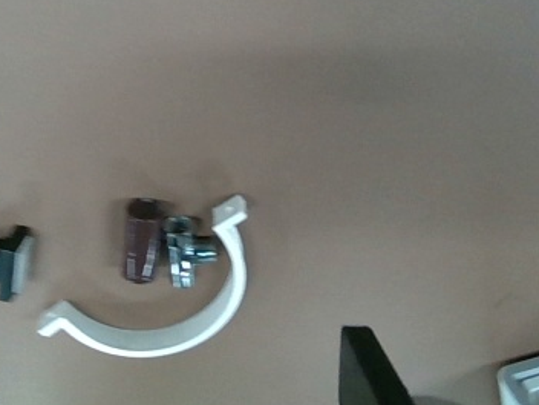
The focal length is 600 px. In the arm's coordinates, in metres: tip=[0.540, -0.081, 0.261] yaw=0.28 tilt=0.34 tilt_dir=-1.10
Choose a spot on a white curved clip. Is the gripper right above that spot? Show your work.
White curved clip: pixel (169, 341)
Where the gripper would land: (160, 64)
Error right in the image ≈ -0.004 m
Error up in the image ≈ -0.240 m
Image right, in the arm's axes = (cos(yaw), sin(yaw)) = (cos(0.28), sin(0.28)) = (0.961, 0.276)
Image up, in the arm's axes = (-sin(yaw), cos(yaw)) = (-0.276, 0.961)
Move = error right · image right + error up · image up = -0.004 · (0.961, 0.276) + (-0.240) · (-0.276, 0.961) = (0.062, -0.232) m
Goal = tip + move = (0.540, -0.081) + (0.062, -0.232) = (0.602, -0.313) m
Length of the move = √(0.062² + (-0.232)²) = 0.240 m
Lined up (within 0.02 m)? 0.240 ≥ 0.02, so no
